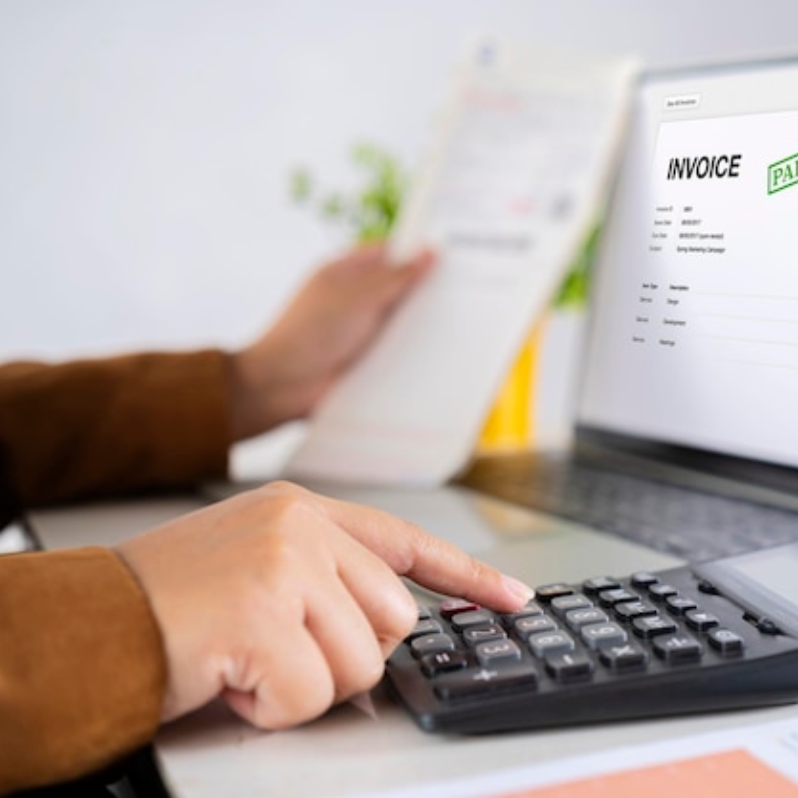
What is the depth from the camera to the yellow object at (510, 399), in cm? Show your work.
Edges: (537, 324), (524, 451)
Actual size parallel to the image plane ≈ 11.2 cm
Size in pixels = sqrt((537 - 524)^2 + (451 - 324)^2) = 128 px
Focal length ≈ 1150 px
Depth = focal length * actual size / size in pixels = 1150 * 11.2 / 128 = 100.6 cm
